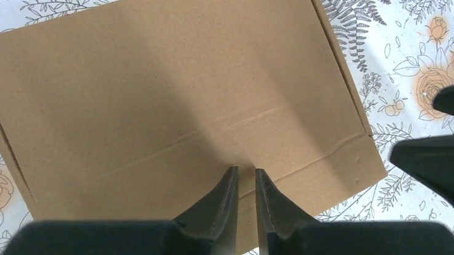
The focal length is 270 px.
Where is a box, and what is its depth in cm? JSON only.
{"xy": [169, 85], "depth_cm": 15.0}
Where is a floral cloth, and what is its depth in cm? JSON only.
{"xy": [424, 38], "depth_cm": 22.6}
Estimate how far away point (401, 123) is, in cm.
21.9
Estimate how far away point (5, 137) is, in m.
0.135
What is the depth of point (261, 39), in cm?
16.2
